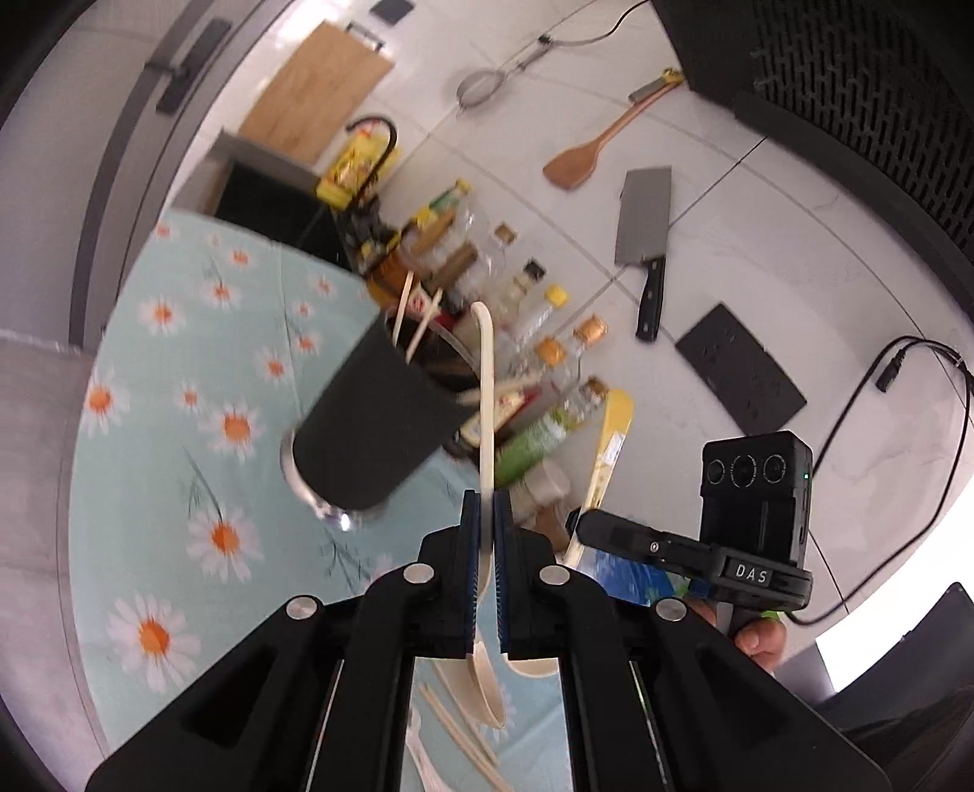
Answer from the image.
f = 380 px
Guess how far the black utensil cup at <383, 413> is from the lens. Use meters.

0.248 meters.

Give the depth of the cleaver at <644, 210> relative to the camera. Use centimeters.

47.1 centimeters.

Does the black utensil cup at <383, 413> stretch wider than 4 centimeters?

Yes.

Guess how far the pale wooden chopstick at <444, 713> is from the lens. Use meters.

0.228 meters.

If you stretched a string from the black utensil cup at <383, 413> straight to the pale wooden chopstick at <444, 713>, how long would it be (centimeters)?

24.6 centimeters.

